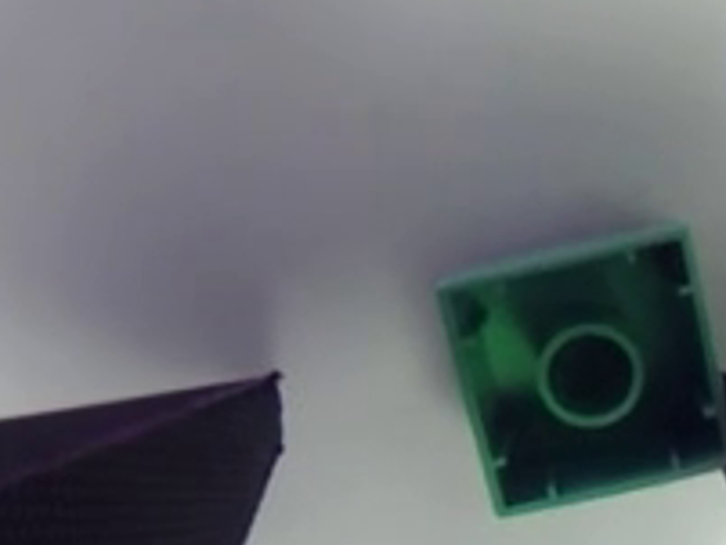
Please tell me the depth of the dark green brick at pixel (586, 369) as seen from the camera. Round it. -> approx. 11cm
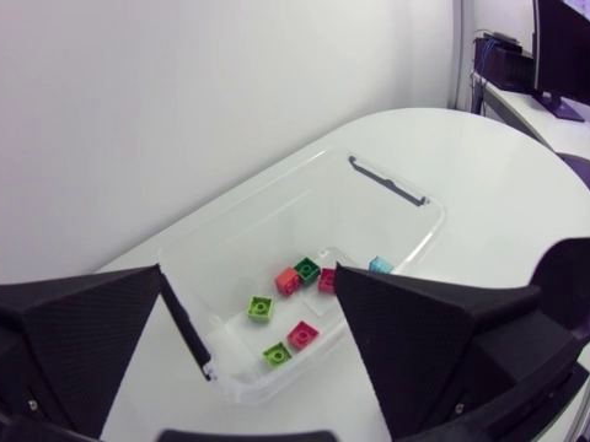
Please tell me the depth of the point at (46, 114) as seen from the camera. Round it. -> approx. 27cm
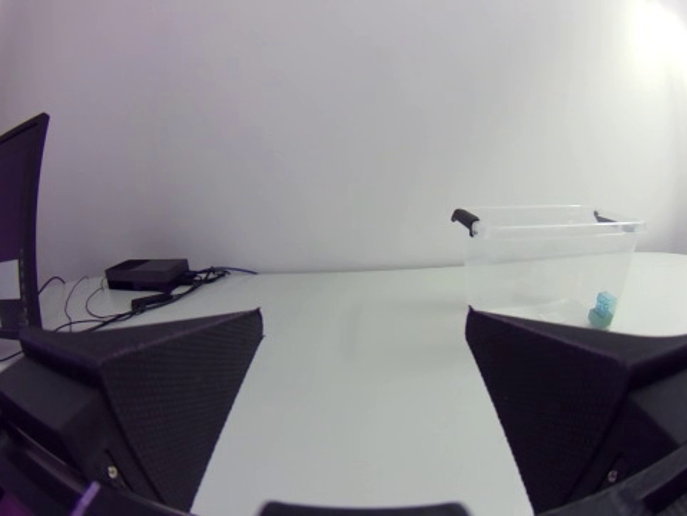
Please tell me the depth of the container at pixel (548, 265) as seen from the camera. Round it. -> approx. 35cm
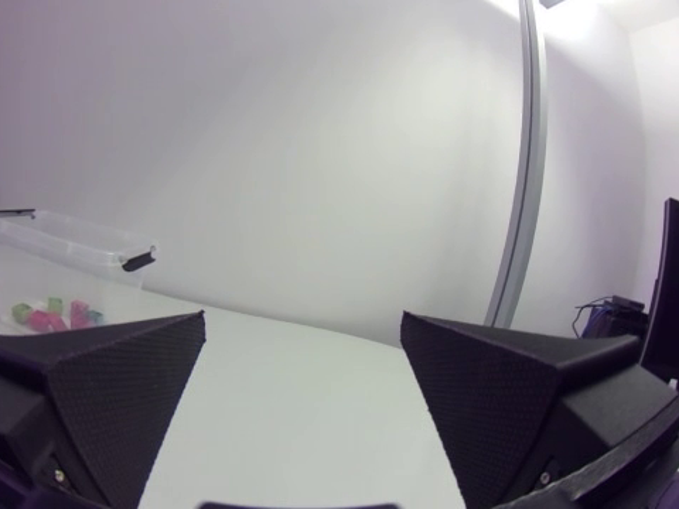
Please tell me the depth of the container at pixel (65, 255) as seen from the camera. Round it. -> approx. 29cm
